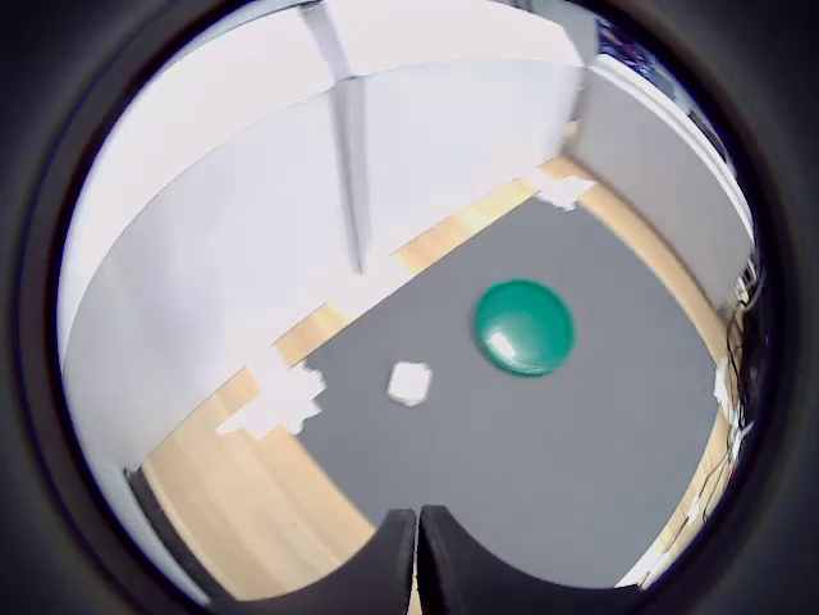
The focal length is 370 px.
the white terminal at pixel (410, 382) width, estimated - 2.8 cm
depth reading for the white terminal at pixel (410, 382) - 25.1 cm
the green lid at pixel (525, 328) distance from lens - 28.1 cm
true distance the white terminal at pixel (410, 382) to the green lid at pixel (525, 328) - 10.3 cm
